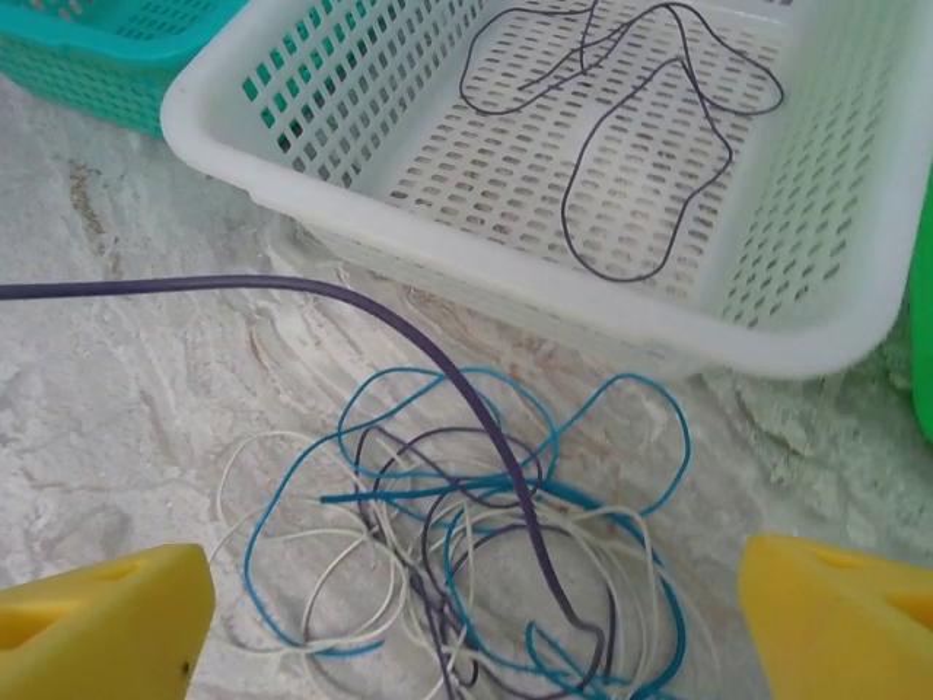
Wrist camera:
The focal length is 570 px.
Where should a robot be, right or left of the teal basket @ 98,57, to push it away from the side edge of the picture it's nearest?
left

Relative to the white basket @ 322,105, is steering to the left a move away from or toward it?
toward

